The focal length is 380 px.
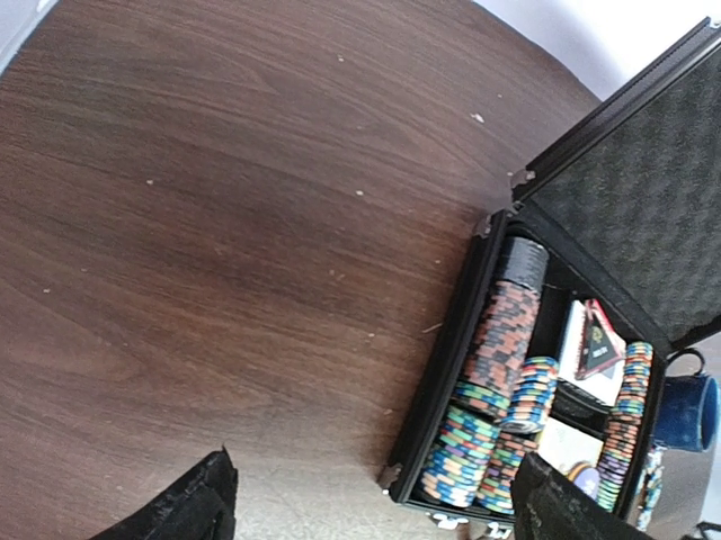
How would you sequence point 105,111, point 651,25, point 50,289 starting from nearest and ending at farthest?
point 50,289, point 105,111, point 651,25

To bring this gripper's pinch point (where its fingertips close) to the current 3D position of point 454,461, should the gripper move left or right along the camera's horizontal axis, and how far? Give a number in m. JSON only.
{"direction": "right", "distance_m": 0.047}

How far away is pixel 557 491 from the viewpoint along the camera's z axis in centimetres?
6.9

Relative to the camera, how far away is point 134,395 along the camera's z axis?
6.67 inches

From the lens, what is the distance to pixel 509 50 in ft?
1.111

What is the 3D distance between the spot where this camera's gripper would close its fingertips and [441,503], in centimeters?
13.6

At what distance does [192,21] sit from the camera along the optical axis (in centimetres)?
20.7

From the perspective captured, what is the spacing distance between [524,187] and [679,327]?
268mm

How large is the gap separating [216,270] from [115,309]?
0.062m

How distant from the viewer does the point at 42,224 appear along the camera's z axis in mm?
157

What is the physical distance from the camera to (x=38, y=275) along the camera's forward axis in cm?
15.4

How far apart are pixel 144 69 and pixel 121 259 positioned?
0.128 m

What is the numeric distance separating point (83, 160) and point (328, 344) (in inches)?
7.31

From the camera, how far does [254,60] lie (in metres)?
0.222

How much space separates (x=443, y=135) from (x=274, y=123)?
0.130 metres

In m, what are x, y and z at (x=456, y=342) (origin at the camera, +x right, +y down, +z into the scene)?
(0.052, 0.037, 0.222)

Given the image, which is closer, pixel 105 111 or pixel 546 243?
pixel 105 111

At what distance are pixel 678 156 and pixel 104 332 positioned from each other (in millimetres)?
369

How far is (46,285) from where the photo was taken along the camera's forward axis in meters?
0.156

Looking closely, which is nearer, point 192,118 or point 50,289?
point 50,289

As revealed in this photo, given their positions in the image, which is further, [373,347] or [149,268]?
[373,347]

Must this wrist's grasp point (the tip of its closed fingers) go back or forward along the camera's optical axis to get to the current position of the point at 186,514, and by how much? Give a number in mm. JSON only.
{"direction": "back", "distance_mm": 28}

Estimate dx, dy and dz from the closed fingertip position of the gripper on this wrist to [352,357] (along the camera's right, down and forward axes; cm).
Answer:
(-1.2, -0.7, 13.0)

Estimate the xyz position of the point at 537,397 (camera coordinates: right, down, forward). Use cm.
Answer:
(11.1, 7.7, 22.6)

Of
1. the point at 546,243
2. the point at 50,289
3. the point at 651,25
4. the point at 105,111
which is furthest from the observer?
the point at 651,25

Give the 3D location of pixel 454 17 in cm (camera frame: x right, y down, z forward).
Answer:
(8.4, -26.5, 31.2)

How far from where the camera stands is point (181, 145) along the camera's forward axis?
0.647ft
